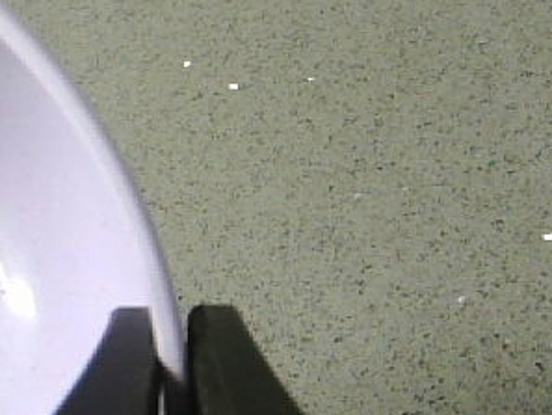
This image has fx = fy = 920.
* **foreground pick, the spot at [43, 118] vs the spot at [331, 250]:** spot at [43, 118]
